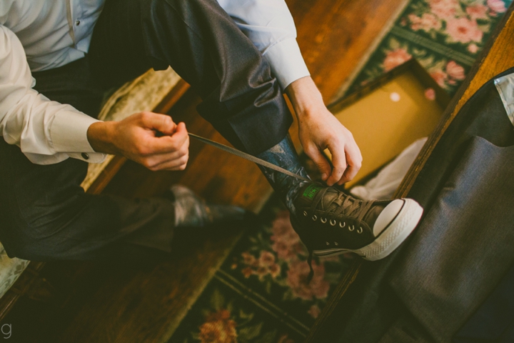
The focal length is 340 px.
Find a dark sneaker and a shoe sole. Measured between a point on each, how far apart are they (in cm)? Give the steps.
Dark sneaker: pixel (353, 223), depth ≈ 68.6 cm
Shoe sole: pixel (387, 234), depth ≈ 62.7 cm
Difference across the image ≈ 4.7 cm
Depth difference = 68.6 - 62.7 = 5.9 cm
Distance = √(difference across the image² + depth difference²) = √(4.7² + 5.9²) = 7.5 cm
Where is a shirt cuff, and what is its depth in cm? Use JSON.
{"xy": [73, 136], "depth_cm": 62.3}
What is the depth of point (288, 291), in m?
0.98
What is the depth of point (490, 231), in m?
0.63
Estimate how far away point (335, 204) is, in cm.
72.0
